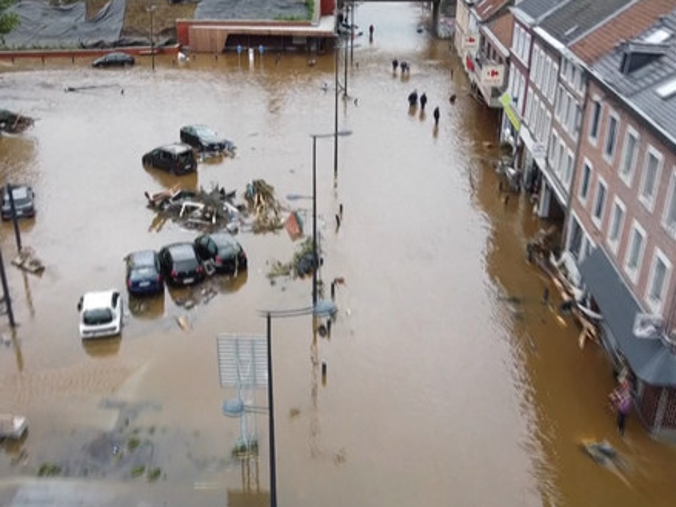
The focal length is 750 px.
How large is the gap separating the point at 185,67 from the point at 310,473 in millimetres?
52955

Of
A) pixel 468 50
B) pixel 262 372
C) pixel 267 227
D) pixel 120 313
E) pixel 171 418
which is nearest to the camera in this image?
pixel 262 372

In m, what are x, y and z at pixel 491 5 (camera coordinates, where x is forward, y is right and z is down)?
(57.22, 11.52, -18.60)

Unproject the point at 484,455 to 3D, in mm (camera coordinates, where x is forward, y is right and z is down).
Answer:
(21014, 4033, 5575)

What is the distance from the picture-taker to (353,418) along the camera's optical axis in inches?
877

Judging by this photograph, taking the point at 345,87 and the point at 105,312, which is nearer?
the point at 105,312

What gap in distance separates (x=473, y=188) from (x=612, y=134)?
13940 millimetres

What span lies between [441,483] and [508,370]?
19.9 feet

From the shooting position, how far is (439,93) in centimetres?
5885

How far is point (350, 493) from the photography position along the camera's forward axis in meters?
19.5

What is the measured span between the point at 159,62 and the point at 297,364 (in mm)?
50354

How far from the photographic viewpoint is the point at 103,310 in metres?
25.6

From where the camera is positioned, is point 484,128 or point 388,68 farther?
point 388,68

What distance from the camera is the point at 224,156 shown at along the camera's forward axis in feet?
144

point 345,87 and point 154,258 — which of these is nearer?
point 154,258

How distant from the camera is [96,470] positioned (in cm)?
2000

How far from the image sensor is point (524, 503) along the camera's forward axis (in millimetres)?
19431

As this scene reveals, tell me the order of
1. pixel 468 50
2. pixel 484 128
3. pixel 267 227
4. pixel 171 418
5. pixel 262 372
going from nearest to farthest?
pixel 262 372 < pixel 171 418 < pixel 267 227 < pixel 484 128 < pixel 468 50

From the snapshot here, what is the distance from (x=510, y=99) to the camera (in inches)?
1709

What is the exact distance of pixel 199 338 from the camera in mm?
26039

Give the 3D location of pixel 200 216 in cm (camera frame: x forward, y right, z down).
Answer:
(3508, -642, -173)

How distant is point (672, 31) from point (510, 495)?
664 inches

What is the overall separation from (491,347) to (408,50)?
5486cm
